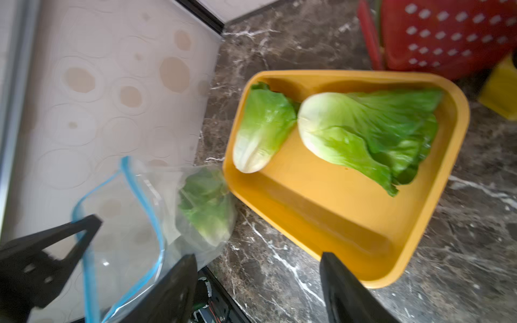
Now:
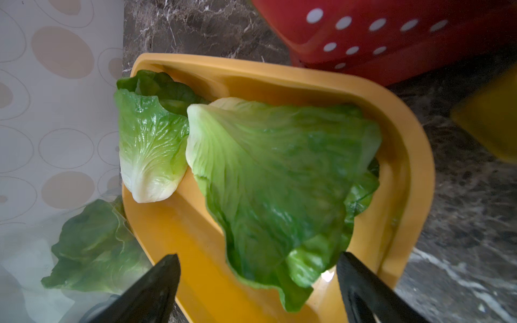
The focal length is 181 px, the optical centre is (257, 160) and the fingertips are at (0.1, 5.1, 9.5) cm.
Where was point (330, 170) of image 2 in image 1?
[419, 106]
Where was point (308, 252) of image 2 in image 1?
[404, 150]
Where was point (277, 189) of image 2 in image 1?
[391, 117]
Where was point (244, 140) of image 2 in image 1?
[365, 103]
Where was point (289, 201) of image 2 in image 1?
[399, 120]
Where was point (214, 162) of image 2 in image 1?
[343, 116]
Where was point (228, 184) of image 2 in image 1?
[358, 122]
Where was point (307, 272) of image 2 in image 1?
[404, 159]
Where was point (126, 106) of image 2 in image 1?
[259, 99]
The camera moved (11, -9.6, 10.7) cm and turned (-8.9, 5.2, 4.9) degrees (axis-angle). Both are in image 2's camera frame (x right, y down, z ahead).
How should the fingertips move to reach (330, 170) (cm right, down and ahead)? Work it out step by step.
In image 1: (419, 106)
Lens distortion: small, but non-square pixels can throw off triangulation
Depth by eye ~ 7.8 cm
Right of the camera = (x - centre x) * depth / focal length = (330 - 257) * 7.8 / 181 = 3.1 cm
Down from the camera = (y - centre y) * depth / focal length = (170 - 160) * 7.8 / 181 = 0.4 cm
Offset = (right, down, depth) - fingertips = (3.1, 0.4, 7.8) - (0.1, 5.1, 9.5) = (3.0, -4.7, -1.7) cm
Is that point where the fingertips would close? no
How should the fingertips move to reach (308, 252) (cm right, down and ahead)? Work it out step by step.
In image 1: (404, 150)
Lens distortion: small
With the camera's turn undone = (404, 150) rotated by (8.9, -5.2, -4.9) degrees = (379, 111)
Shift in y = 111 - 252 = -141 px
Pixels from centre = 111 - 160 = -49 px
Depth = (focal length * move down - pixels from centre * move ahead) / shift = (181 * (-9.6) - (-49) * 10.7) / (-141) = (-1737.6 - (-524.3)) / (-141) = -1213.3 / (-141) = 8.6 cm
Right of the camera ~ 2.5 cm
Down from the camera ~ 4.1 cm
Offset = (right, down, depth) - fingertips = (2.5, 4.1, 8.6) - (0.1, 5.1, 9.5) = (2.4, -1.0, -0.9) cm
Is that point where the fingertips would close? maybe
